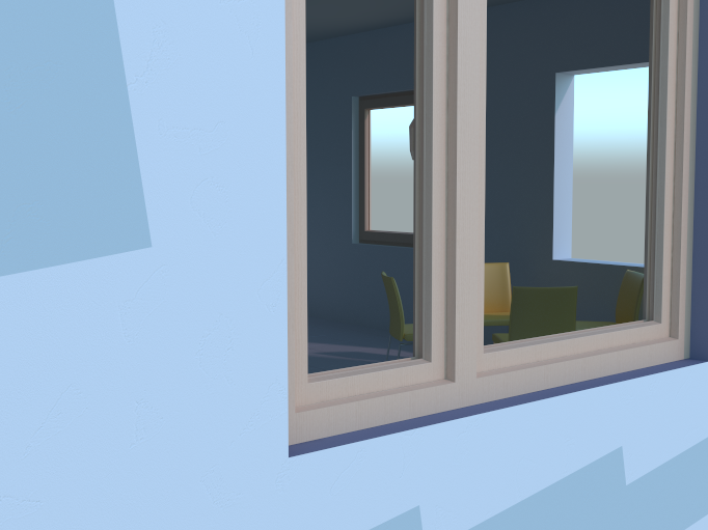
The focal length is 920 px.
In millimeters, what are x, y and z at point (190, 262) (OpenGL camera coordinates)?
(-279, 4, -1589)

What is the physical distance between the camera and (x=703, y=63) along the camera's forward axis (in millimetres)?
2610

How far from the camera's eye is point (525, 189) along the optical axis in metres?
6.41

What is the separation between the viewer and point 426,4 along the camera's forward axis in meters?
2.02

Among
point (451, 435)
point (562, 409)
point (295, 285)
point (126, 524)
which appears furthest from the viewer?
point (562, 409)

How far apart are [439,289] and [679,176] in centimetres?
97

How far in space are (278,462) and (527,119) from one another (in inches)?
197

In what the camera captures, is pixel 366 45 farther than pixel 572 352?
Yes

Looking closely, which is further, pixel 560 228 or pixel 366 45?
pixel 366 45

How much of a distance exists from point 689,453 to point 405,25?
210 inches

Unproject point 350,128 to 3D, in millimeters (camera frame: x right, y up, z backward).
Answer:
(-30, 1181, -7936)

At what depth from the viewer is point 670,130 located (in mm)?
2602

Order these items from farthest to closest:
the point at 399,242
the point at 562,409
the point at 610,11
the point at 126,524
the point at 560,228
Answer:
the point at 399,242 > the point at 560,228 > the point at 610,11 > the point at 562,409 > the point at 126,524

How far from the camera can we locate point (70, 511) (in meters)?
1.49

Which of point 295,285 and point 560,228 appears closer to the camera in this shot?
point 295,285

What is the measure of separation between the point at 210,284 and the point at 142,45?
416 mm

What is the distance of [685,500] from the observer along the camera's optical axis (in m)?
2.61

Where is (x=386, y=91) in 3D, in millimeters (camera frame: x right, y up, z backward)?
(269, 1421, -7530)

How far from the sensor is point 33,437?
145cm

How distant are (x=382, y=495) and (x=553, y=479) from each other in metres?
0.55

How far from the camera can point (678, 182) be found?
2.62 meters

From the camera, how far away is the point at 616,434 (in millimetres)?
2384

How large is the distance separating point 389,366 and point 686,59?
132 centimetres
